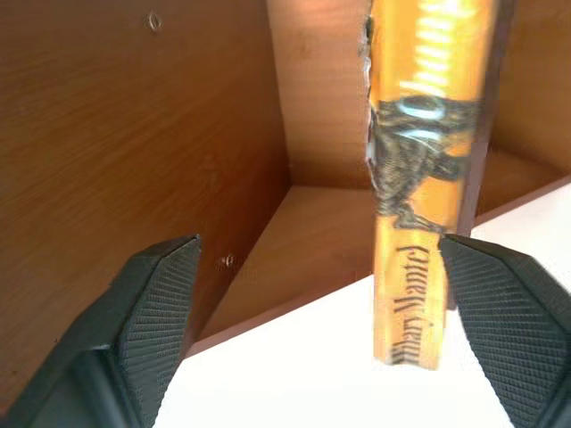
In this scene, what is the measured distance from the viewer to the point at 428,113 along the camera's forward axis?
0.10 metres

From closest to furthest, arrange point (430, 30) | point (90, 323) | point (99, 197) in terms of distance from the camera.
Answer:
point (90, 323) → point (430, 30) → point (99, 197)

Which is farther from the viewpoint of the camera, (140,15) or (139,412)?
(140,15)

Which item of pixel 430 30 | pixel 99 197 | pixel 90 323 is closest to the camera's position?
pixel 90 323

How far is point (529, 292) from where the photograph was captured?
0.223 feet

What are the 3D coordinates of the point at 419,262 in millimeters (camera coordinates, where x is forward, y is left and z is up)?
(125, -48, -17)

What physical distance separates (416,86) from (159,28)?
0.13m

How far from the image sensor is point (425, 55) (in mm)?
98

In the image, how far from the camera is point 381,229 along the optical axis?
0.12 meters

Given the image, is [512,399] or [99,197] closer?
[512,399]

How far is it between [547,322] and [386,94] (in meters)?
0.07

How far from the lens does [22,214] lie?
107mm

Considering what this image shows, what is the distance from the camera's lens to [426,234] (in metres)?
0.12

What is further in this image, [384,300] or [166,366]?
[384,300]

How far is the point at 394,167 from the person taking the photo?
0.11m

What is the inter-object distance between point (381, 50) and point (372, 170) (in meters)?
0.04

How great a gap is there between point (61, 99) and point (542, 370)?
0.15m

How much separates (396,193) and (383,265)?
2.9 centimetres

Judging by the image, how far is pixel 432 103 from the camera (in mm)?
103

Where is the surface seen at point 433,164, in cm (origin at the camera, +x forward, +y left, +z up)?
(11.0, -4.6, 1.6)

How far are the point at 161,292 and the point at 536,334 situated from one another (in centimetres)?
7.5

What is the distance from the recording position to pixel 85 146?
0.13 m

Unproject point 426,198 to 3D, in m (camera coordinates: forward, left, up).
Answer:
(0.114, -0.046, 0.006)
